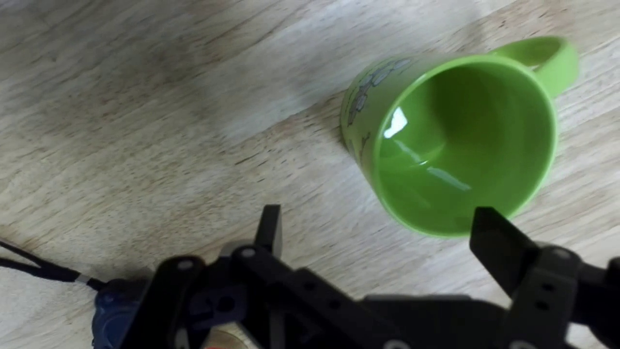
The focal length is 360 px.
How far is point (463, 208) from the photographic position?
0.626 ft

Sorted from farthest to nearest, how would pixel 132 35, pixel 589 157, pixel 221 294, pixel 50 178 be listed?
pixel 589 157
pixel 50 178
pixel 132 35
pixel 221 294

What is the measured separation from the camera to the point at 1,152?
9.30 inches

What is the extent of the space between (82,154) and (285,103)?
142 mm

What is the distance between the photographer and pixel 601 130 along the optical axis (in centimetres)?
26.5

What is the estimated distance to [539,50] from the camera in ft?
0.62

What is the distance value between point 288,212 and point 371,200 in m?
0.06

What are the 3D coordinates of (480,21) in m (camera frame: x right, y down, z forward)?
(0.110, -0.101, 0.231)

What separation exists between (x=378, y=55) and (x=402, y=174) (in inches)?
3.18

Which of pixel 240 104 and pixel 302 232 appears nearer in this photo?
pixel 240 104

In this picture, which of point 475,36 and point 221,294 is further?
point 475,36

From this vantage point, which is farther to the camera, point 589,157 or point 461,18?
point 589,157

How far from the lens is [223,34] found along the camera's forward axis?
0.729 ft

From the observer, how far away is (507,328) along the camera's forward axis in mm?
75

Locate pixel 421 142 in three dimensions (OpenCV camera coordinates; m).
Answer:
(0.077, -0.024, 0.248)

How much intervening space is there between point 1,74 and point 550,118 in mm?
307

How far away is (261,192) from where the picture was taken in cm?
26.0

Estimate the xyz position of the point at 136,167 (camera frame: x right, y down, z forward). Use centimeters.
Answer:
(-12.1, -0.6, 24.7)

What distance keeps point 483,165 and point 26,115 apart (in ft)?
0.93

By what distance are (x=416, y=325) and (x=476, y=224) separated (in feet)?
0.28

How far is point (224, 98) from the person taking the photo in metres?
0.24

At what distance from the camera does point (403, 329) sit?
0.09 metres

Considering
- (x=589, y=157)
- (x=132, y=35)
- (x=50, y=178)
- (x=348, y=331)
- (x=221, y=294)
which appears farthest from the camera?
(x=589, y=157)
